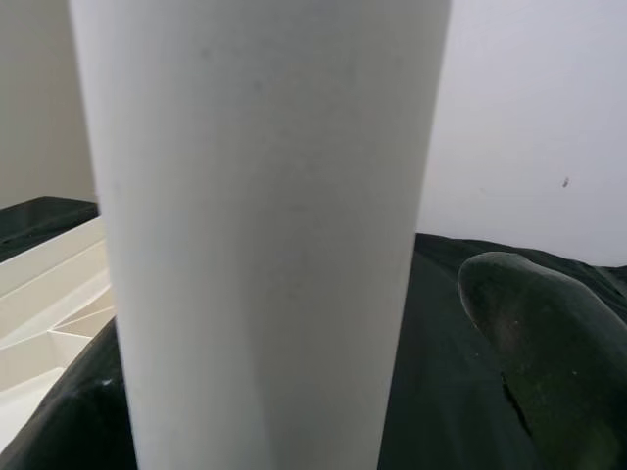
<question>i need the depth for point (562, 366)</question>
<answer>Its depth is about 6.3 cm.</answer>
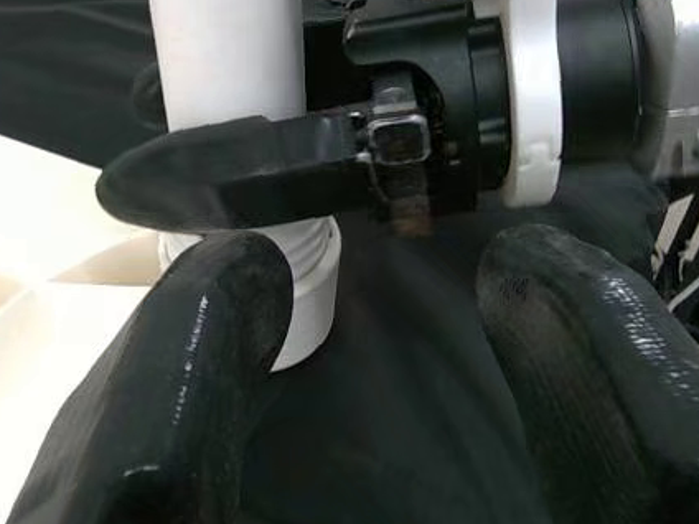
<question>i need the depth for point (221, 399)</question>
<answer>Its depth is about 6.7 cm.</answer>
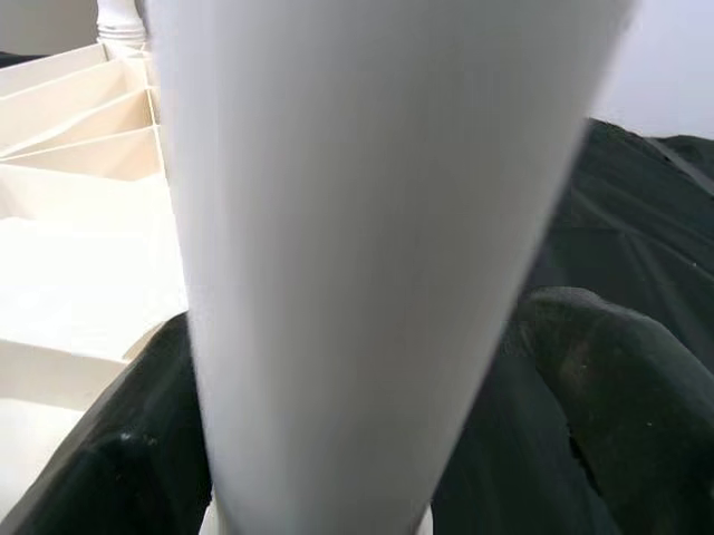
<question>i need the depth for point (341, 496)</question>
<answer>Its depth is about 6.1 cm.</answer>
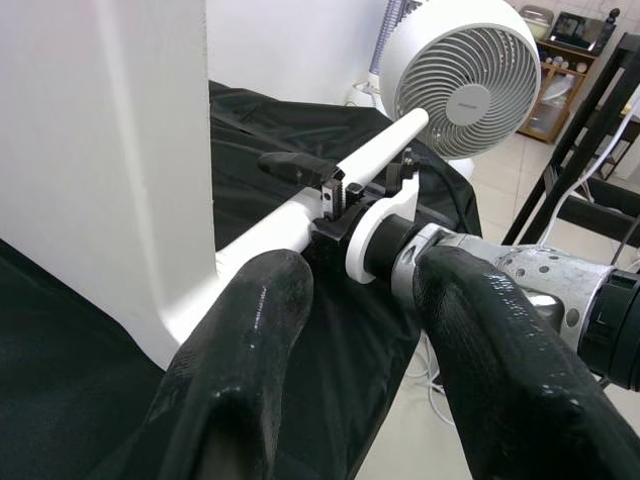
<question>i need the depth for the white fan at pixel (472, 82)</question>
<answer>Its depth is about 60.3 cm.</answer>
